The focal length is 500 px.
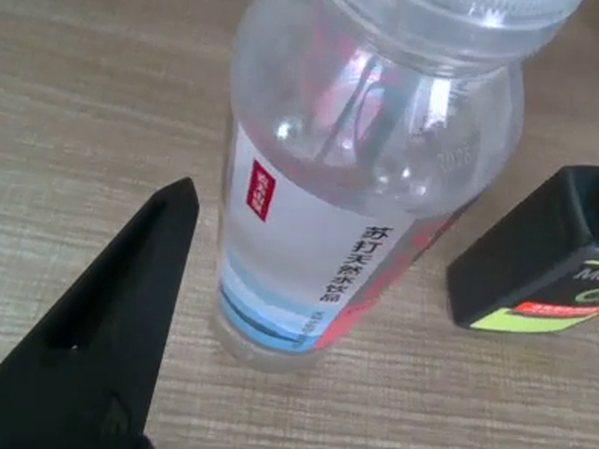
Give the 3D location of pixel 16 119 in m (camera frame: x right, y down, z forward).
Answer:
(-0.133, -0.050, 0.250)

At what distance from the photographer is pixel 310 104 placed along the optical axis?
84mm

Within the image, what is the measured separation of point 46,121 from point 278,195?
19.8 centimetres

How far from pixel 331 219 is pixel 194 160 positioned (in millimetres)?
174

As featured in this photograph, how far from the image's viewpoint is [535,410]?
0.765 ft

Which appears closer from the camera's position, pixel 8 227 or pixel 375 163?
pixel 375 163

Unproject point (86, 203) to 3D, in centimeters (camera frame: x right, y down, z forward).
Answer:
(-9.6, -1.0, 23.9)

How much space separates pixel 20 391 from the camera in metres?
0.073

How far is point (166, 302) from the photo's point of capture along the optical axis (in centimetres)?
10.6

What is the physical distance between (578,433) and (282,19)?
0.245 m

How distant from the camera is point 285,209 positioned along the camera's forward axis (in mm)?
100

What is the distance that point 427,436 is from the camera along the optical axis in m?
0.218

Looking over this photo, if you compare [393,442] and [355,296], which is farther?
[393,442]

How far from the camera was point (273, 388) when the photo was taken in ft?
0.709

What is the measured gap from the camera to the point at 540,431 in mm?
229

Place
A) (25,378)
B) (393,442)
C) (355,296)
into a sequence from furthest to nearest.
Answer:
(393,442), (355,296), (25,378)
